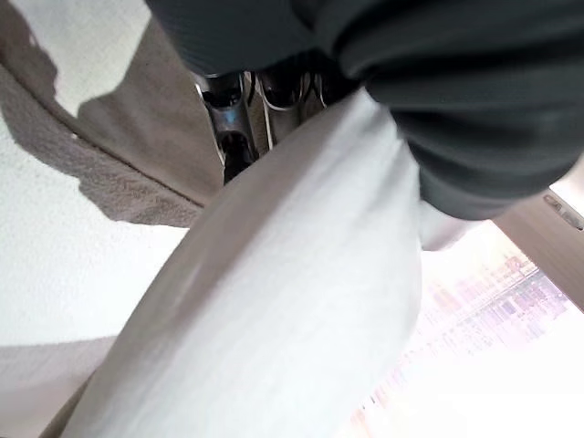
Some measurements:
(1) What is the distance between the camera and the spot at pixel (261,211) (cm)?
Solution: I'd estimate 8.7 cm.
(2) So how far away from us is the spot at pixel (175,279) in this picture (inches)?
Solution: Roughly 3.7 in.
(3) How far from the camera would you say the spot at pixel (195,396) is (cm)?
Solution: Looks like 8.4 cm.
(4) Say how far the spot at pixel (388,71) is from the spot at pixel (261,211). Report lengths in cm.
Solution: Close to 4.9 cm.
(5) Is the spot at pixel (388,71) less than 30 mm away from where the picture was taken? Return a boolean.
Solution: false
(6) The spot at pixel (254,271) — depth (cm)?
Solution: Its depth is about 8.5 cm.
